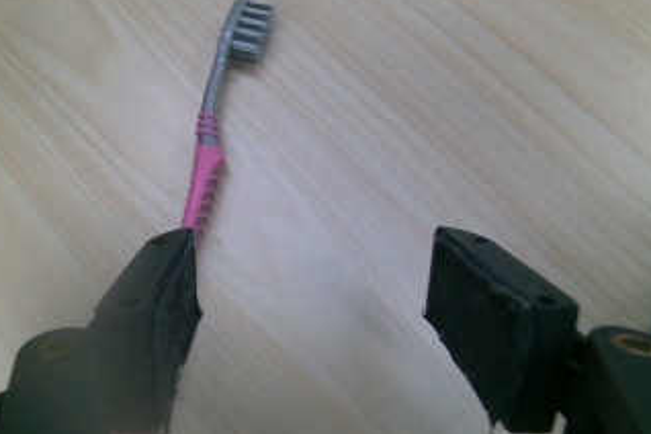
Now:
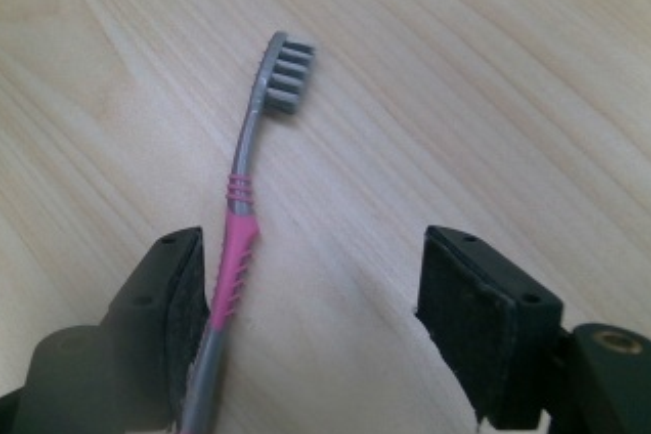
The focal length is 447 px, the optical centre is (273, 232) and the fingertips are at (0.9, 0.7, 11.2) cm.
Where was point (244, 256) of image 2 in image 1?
[211, 180]
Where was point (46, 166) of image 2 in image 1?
[37, 116]
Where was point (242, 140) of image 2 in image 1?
[210, 84]
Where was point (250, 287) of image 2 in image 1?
[218, 210]
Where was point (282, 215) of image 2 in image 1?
[246, 149]
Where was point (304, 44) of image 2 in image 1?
[264, 4]
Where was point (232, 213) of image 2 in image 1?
[201, 145]
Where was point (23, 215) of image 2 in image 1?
[16, 159]
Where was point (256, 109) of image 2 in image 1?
[222, 58]
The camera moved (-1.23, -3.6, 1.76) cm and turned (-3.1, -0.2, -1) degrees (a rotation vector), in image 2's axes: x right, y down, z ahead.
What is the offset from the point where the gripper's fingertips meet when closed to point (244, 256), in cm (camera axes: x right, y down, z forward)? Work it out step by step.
In image 1: (211, 180)
Lens distortion: small
With the camera's turn undone = (211, 180) rotated by (3.1, 0.2, 1) degrees = (213, 154)
Shift in y = 154 - 256 = -102 px
Pixels from centre = 154 - 232 = -78 px
Depth = (focal length · move down - pixels from centre · move ahead) / shift = (447 · (-3.6) - (-78) · 1.76) / (-102) = (-1609.2 - (-137.28)) / (-102) = -1471.92 / (-102) = 14.4 cm
Right of the camera = (x - centre x) · depth / focal length = (244 - 273) · 14.4 / 447 = -0.9 cm
Down from the camera = (y - centre y) · depth / focal length = (256 - 232) · 14.4 / 447 = 0.8 cm
Offset = (right, down, depth) - fingertips = (-0.9, 0.8, 14.4) - (0.9, 0.7, 11.2) = (-1.8, 0.1, 3.2) cm
Between the fingers? no
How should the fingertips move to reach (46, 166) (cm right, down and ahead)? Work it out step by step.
In image 1: (37, 116)
Lens distortion: small
With the camera's turn undone = (37, 116) rotated by (3.1, 0.2, 1) degrees = (38, 86)
Shift in y = 86 - 166 = -80 px
Pixels from centre = 86 - 232 = -146 px
Depth = (focal length · move down - pixels from centre · move ahead) / shift = (447 · (-3.6) - (-146) · 1.76) / (-80) = (-1609.2 - (-256.96)) / (-80) = -1352.24 / (-80) = 16.9 cm
Right of the camera = (x - centre x) · depth / focal length = (46 - 273) · 16.9 / 447 = -8.6 cm
Down from the camera = (y - centre y) · depth / focal length = (166 - 232) · 16.9 / 447 = -2.5 cm
Offset = (right, down, depth) - fingertips = (-8.6, -2.5, 16.9) - (0.9, 0.7, 11.2) = (-9.5, -3.2, 5.7) cm
Between the fingers? no
